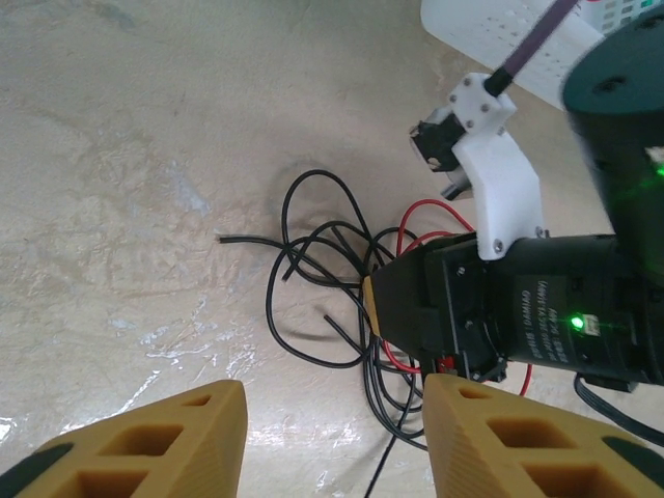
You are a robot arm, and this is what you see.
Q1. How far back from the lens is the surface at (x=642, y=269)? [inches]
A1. About 4.7 in

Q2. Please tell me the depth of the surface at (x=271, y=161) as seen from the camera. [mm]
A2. About 251 mm

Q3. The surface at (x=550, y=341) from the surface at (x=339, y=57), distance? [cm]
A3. About 21.7 cm

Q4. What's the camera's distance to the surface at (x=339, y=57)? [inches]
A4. About 10.7 in

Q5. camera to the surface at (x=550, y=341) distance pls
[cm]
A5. About 15.3 cm

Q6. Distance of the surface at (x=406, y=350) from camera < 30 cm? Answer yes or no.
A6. Yes

